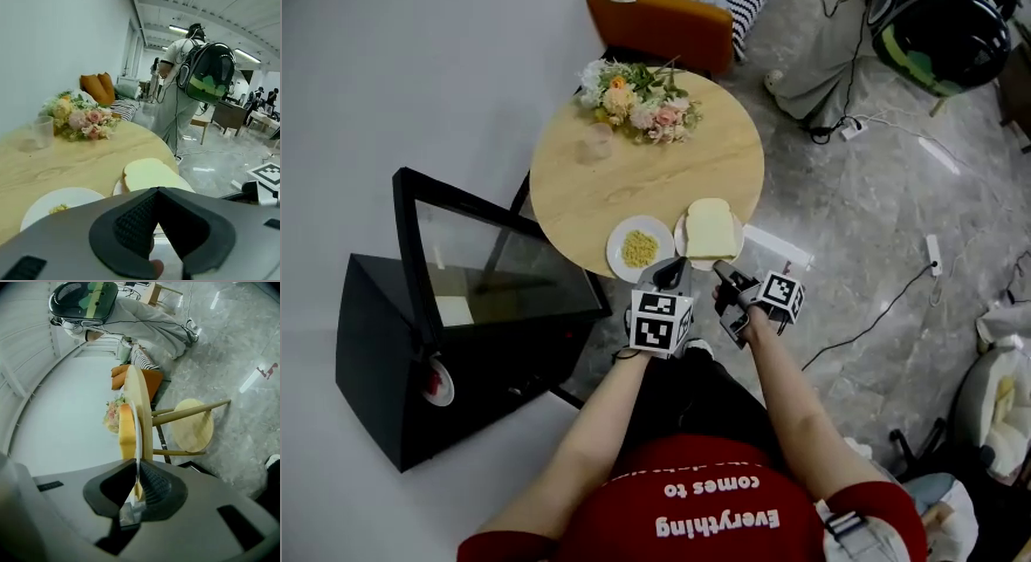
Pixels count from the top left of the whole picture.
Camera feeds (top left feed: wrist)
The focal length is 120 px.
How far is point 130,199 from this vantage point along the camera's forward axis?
8.8 cm

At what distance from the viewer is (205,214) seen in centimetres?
6.0

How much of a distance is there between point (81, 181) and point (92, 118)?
207 millimetres

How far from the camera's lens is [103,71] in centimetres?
196.5

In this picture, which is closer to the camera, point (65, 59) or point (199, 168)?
point (65, 59)

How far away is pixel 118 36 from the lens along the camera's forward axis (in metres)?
2.074

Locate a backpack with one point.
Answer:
(201, 74)

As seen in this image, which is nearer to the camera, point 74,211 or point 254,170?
point 74,211

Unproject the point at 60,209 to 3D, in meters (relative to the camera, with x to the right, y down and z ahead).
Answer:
(-0.128, 0.112, 0.165)

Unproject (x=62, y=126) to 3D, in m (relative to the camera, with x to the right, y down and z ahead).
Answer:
(-0.259, -0.040, 0.369)

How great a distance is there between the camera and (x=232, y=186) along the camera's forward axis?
47.49 inches

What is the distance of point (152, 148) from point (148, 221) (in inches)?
11.50

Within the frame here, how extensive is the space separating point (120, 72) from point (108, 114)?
10.389 feet

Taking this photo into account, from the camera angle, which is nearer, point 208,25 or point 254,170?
point 254,170

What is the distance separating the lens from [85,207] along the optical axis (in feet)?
0.253

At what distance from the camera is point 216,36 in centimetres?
262.2

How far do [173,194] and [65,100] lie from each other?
1.412 feet

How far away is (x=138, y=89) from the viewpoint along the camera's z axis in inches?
94.69
